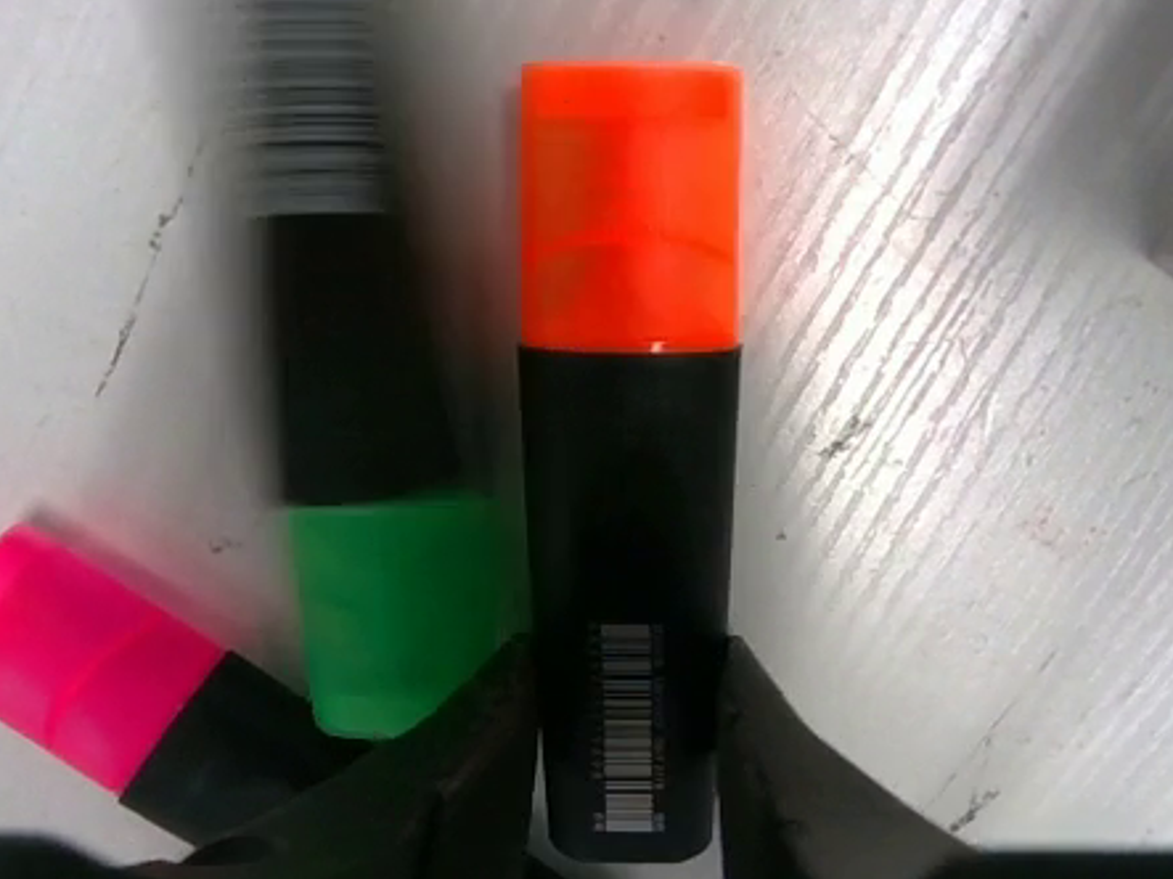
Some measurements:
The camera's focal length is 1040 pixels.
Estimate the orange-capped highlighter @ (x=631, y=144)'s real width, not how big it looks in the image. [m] Looks like 0.026 m.
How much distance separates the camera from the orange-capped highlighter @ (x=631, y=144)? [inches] Around 4.4 in.
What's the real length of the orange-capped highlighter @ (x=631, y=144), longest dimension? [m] Around 0.101 m, longest side.
